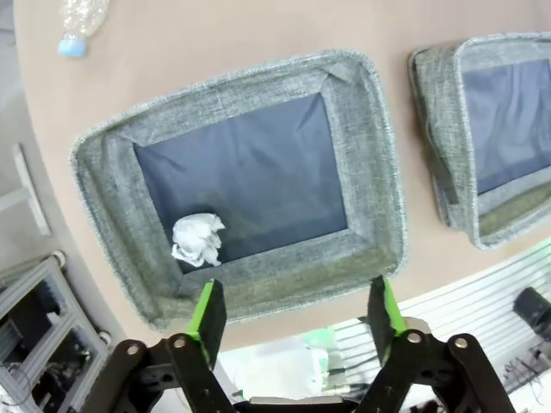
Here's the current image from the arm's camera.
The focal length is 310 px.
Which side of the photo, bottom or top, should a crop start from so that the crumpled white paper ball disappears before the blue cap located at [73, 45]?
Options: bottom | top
bottom
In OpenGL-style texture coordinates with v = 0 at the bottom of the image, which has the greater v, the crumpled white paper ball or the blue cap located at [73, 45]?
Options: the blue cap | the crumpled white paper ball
the blue cap
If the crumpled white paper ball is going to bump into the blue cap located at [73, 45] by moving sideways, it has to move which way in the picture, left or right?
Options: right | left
left
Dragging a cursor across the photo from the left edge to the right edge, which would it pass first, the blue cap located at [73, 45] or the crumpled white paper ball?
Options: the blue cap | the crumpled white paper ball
the blue cap
